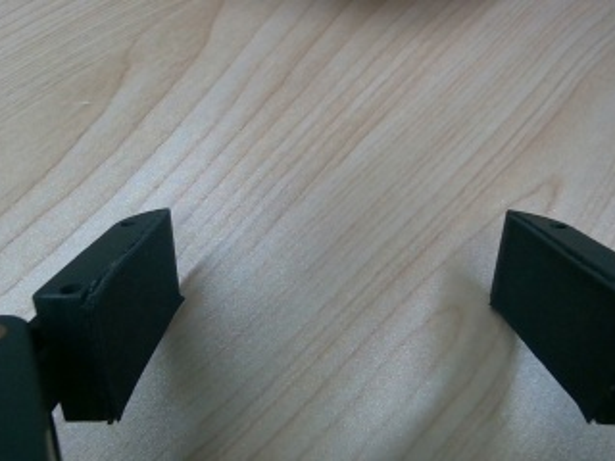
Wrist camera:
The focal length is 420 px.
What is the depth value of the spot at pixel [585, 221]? 0.114m
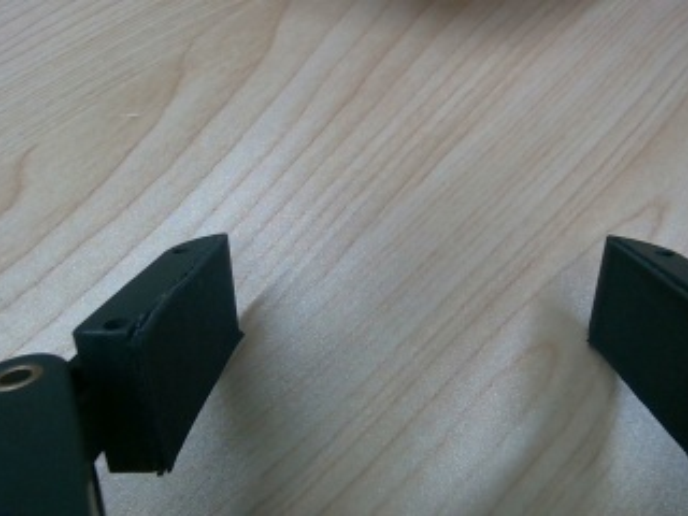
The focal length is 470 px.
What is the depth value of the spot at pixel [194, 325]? 0.079m
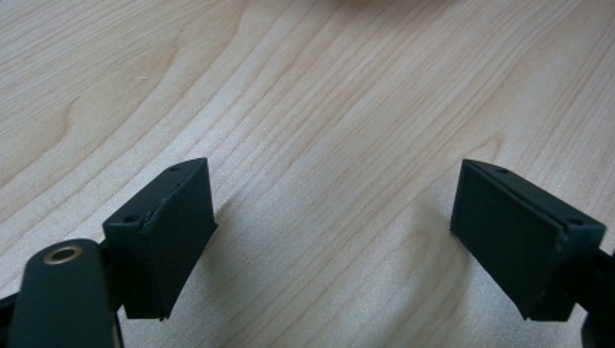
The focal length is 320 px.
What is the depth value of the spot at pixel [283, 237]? 0.102m
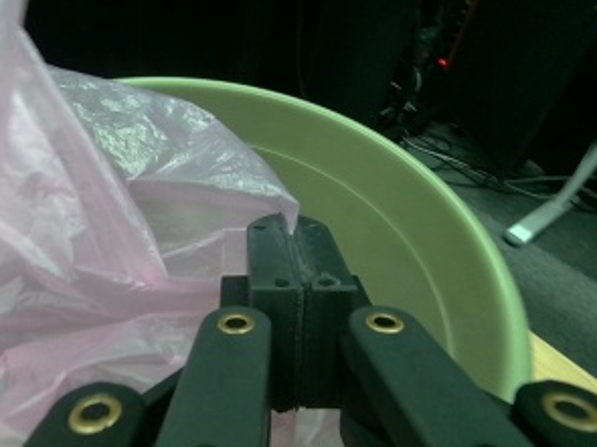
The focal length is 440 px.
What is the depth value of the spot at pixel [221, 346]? 0.064m
